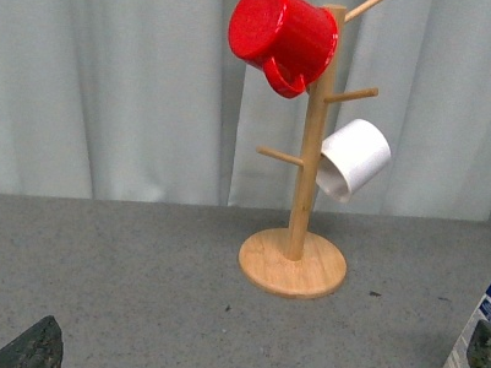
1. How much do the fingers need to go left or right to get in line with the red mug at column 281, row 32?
right by 4.2 cm
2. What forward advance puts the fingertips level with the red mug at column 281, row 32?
34.0 cm
